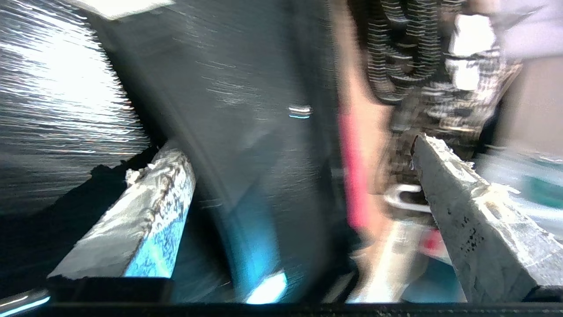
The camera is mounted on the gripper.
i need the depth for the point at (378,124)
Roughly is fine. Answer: ~53 cm
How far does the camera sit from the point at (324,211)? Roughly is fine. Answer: ~46 cm
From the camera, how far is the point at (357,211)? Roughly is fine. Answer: ~54 cm
